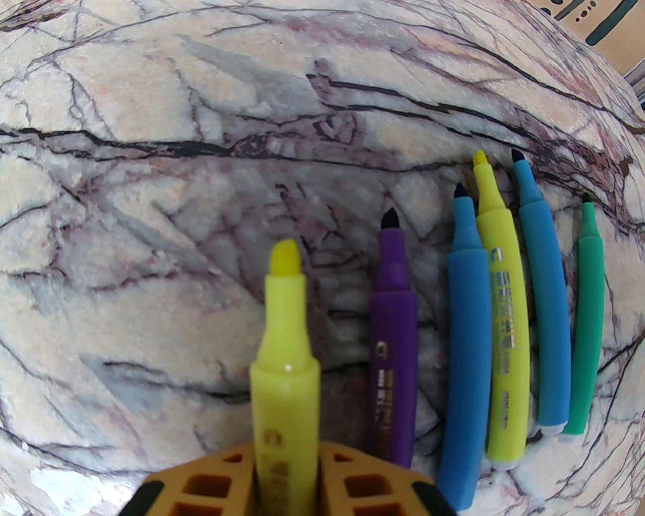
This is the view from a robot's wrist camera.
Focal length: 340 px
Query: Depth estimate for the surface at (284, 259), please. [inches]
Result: 2.9 in.
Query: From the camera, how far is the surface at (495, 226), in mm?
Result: 101 mm.
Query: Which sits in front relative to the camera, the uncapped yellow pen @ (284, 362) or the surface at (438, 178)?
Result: The uncapped yellow pen @ (284, 362).
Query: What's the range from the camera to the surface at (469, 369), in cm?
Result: 9.1 cm.
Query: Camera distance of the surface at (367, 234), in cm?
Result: 10.9 cm.
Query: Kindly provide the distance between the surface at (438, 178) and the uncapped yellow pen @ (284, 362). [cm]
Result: 9.1 cm.
